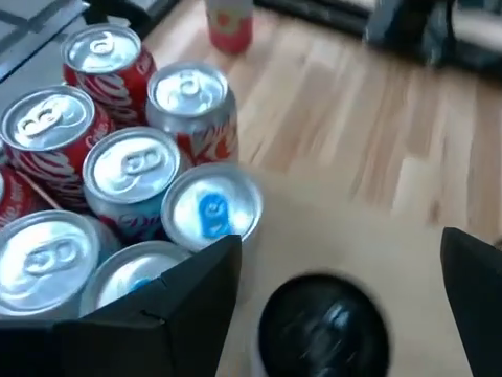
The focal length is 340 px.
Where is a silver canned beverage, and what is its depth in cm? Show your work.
Location: (191, 105)
Endpoints: (146, 115), (236, 112)
Apparent size = √((236 - 146)² + (115 - 112)²) = 90 px
Physical size ≈ 6.2 cm
Depth = focal length × physical size / apparent size = 340 × 6.2 / 90 = 23.4 cm
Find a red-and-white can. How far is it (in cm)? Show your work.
Location: (54, 124)
Endpoints: (31, 177), (94, 103)
Apparent size = √((94 - 31)² + (177 - 103)²) = 97 px
Physical size ≈ 6.0 cm
Depth = focal length × physical size / apparent size = 340 × 6.0 / 97 = 21.0 cm
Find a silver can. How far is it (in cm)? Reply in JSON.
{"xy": [144, 260], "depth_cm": 16.3}
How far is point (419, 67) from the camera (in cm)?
54.7
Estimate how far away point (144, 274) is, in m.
0.16
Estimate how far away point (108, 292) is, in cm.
15.3
